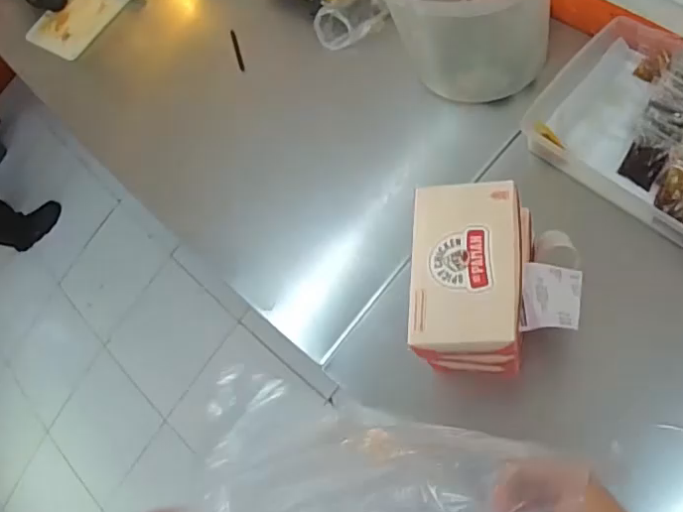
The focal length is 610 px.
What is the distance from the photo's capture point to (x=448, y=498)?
1.218ft

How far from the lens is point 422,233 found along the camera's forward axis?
0.645 metres

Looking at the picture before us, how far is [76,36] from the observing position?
1381 millimetres

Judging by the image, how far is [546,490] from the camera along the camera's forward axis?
0.362m

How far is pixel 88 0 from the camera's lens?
1.422 m

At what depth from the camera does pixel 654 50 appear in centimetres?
81.8

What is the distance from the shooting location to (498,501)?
363mm
